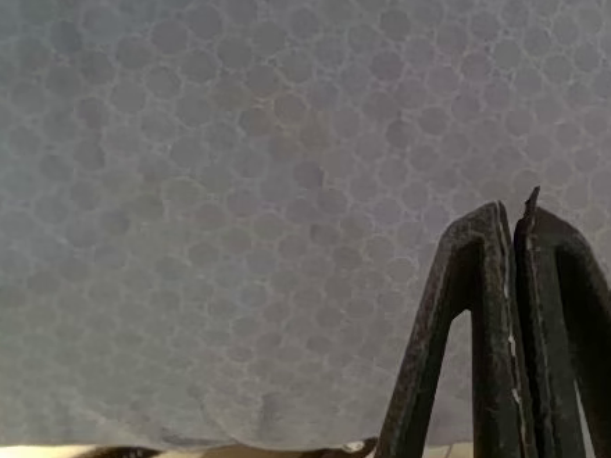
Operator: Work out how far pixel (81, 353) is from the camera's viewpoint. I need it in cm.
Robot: about 22.0 centimeters
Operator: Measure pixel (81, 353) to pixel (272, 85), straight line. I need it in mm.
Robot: about 79 millimeters
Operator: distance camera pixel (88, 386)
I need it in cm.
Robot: about 23.0 centimeters
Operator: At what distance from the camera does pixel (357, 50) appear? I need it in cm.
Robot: about 19.6 centimeters
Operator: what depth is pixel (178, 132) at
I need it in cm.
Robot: about 19.4 centimeters
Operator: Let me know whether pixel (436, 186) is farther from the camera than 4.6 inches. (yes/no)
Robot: yes
